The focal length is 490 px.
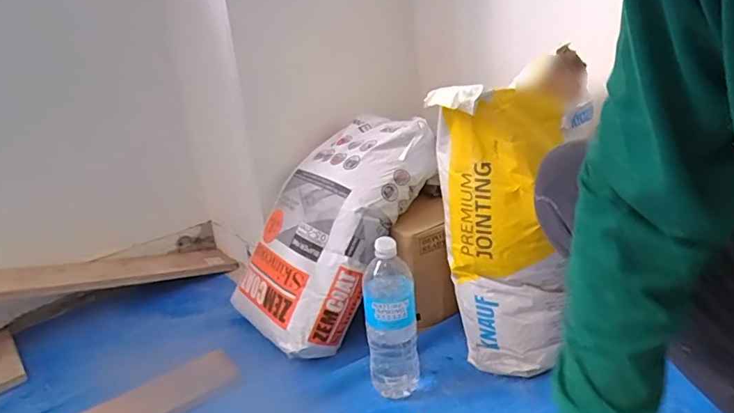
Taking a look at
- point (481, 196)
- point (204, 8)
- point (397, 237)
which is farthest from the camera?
point (397, 237)

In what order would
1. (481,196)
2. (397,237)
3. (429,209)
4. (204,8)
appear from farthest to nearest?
(429,209) > (397,237) > (481,196) > (204,8)

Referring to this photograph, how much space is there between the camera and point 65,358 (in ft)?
3.118

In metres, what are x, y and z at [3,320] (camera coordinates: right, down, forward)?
(-0.785, 0.246, 1.080)

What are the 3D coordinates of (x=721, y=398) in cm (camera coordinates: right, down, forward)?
(38.3, 20.7, 51.8)

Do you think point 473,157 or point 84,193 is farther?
point 84,193

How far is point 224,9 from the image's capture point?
0.649 metres

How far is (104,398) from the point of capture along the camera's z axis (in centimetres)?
85.4

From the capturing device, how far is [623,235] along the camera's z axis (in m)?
0.370

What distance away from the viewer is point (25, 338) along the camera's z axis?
1032mm

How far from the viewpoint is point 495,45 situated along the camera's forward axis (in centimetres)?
107.5

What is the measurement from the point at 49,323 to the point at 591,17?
141.3cm

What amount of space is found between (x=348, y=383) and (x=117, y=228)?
0.682 metres

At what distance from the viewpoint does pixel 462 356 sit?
2.819 feet

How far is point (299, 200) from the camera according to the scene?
3.057ft

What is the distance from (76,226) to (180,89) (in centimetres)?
46.5

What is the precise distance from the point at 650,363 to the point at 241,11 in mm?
643

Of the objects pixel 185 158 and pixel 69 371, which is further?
pixel 185 158

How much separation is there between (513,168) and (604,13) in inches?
28.04

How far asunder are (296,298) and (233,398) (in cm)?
18.7

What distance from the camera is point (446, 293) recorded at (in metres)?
0.914

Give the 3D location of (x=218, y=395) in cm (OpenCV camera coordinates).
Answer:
(-24.6, 31.4, 82.2)

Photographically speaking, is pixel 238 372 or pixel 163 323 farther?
pixel 163 323
